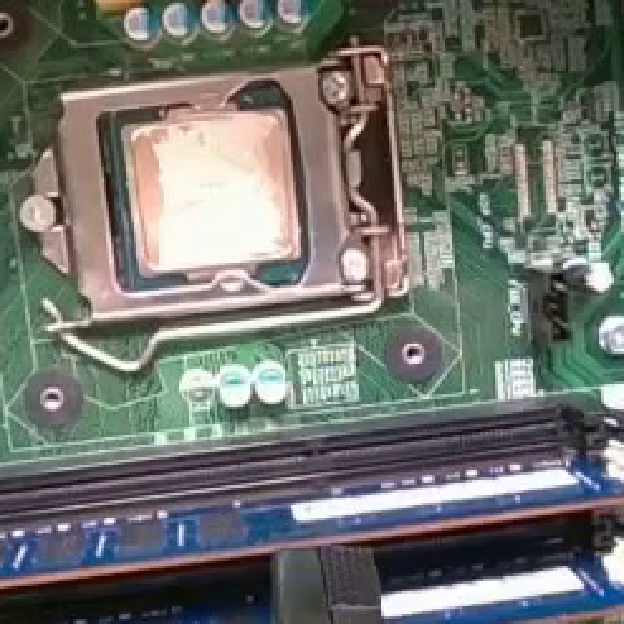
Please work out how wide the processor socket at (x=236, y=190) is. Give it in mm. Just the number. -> 72
